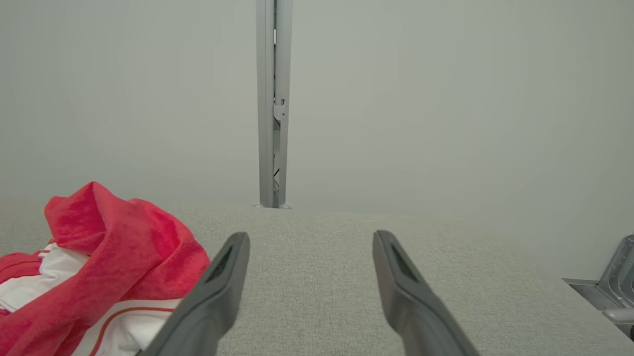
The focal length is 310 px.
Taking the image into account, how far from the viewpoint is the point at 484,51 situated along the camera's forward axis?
704 millimetres

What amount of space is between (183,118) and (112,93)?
0.544ft

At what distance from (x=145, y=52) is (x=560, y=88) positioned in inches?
36.75

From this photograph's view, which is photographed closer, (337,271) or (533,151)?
(337,271)

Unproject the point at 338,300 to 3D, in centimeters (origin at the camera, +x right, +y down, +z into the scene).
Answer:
(2.1, 12.0, 28.8)

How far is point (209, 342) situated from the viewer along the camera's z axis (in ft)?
0.222

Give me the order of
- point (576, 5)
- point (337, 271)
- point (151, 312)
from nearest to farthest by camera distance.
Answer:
point (151, 312) → point (337, 271) → point (576, 5)

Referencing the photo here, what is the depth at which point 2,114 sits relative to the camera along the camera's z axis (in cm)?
70.4

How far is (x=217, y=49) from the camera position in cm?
68.9

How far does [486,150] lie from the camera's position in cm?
76.8

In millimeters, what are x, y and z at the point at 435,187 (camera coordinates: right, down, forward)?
(302, 27, 796)

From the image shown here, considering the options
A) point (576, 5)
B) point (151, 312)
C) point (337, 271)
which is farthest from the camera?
point (576, 5)

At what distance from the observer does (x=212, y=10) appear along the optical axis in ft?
2.189

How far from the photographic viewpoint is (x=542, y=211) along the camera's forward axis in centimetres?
81.7

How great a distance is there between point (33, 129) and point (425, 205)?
99.8cm

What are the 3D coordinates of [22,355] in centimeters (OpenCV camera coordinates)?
(-16.6, 9.9, 14.9)

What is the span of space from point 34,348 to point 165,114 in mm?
647

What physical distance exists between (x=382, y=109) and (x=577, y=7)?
449 mm

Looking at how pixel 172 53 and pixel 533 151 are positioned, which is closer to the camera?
pixel 172 53

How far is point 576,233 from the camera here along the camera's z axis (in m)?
0.836

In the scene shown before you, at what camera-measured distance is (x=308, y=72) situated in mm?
718

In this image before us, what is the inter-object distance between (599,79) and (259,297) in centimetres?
88.8

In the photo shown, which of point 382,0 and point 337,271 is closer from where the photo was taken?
point 337,271
